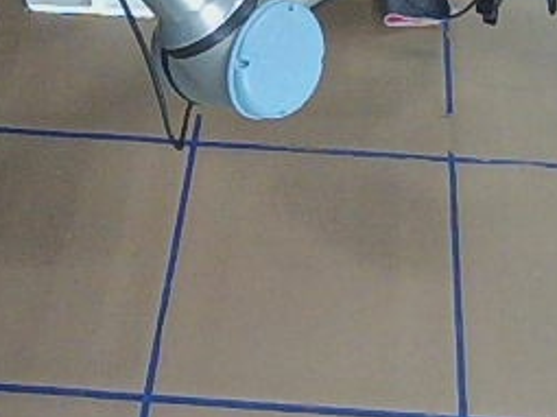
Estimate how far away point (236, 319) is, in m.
1.086
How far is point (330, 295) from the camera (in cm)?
110.4
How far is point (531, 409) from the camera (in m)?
1.016
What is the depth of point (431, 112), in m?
1.297
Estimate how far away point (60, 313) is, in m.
1.090
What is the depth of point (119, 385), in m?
1.031
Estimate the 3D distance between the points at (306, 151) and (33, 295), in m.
0.449
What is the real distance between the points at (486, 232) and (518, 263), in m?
0.062
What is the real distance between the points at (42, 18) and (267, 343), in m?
0.724
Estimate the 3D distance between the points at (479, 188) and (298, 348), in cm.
37.3
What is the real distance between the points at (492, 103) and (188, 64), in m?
0.677
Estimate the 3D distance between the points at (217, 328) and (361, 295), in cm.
20.1
